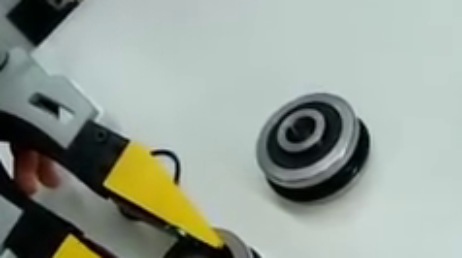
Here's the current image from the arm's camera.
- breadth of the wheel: 4.2 cm
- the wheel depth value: 14.2 cm
